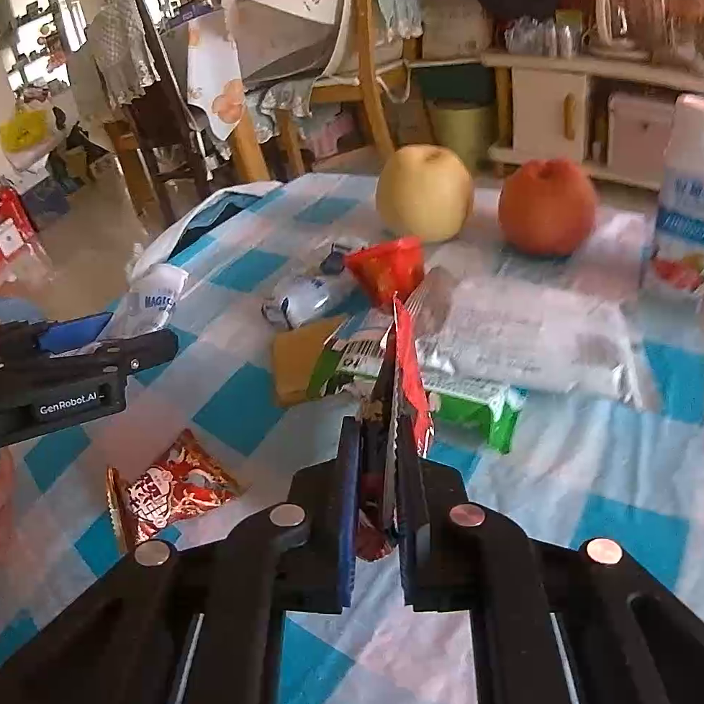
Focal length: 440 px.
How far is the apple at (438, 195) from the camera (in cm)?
34.4
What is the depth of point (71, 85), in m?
1.437
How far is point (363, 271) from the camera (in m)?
0.284
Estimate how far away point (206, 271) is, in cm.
38.9
